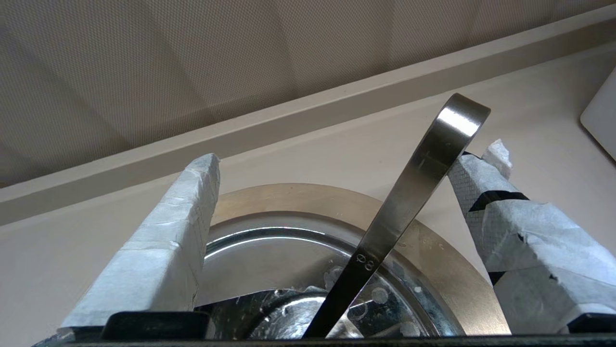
Q1. how far away is pixel <117, 315> from the camera in this shot
Tell me briefly.
A1. Depth: 2.4 inches.

Q2. Depth comparison between pixel <262, 183> and pixel <468, 181>: which is farther? Answer in a sentence.
A2. Pixel <262, 183> is farther.

Q3. How far into the scene is pixel <145, 257>, counting from the camera? Tell me briefly.
A3. 3.0 inches from the camera.

Q4. Is pixel <276, 57> more distant from the camera than 14 inches? True or false?
A4. False.

